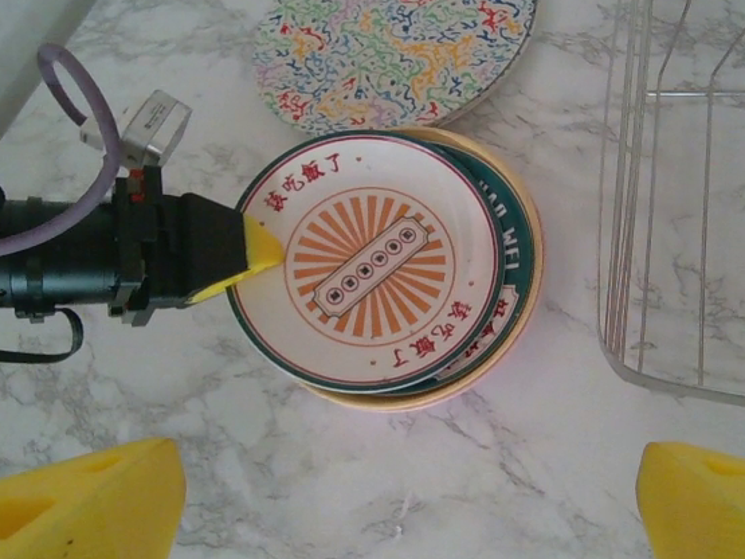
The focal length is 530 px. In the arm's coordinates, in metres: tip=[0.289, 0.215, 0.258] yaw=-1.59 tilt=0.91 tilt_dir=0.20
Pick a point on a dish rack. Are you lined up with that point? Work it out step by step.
Dish rack: at (718, 226)
Spot straight below the gripper: (524, 502)
Error right in the picture ≈ 0.136 m
Error up in the picture ≈ 0.159 m
Picture right, in the arm's axes = (cos(yaw), sin(yaw)) = (cos(-1.59), sin(-1.59)) = (-0.019, -1.000)
Picture up, in the arm's axes = (-sin(yaw), cos(yaw)) = (1.000, -0.019)
Move = error right × picture right + error up × picture up = 0.136 × (-0.019, -1.000) + 0.159 × (1.000, -0.019) = (0.156, -0.139) m
New position = tip + move = (0.289, 0.215) + (0.156, -0.139) = (0.445, 0.076) m
Distance to move = √(0.156² + (-0.139)²) = 0.209 m
Lined up (within 0.02 m)? 0.209 ≥ 0.02, so no
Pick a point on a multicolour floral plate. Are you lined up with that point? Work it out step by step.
Multicolour floral plate: at (393, 31)
Spot straight below the gripper: (524, 502)
Error right in the picture ≈ -0.075 m
Error up in the picture ≈ 0.370 m
Picture right, in the arm's axes = (cos(yaw), sin(yaw)) = (cos(-1.59), sin(-1.59)) = (-0.019, -1.000)
Picture up, in the arm's axes = (-sin(yaw), cos(yaw)) = (1.000, -0.019)
Move = error right × picture right + error up × picture up = -0.075 × (-0.019, -1.000) + 0.370 × (1.000, -0.019) = (0.371, 0.068) m
New position = tip + move = (0.289, 0.215) + (0.371, 0.068) = (0.660, 0.283) m
Distance to move = √(0.371² + 0.068²) = 0.377 m
Lined up (within 0.02 m)? 0.377 ≥ 0.02, so no
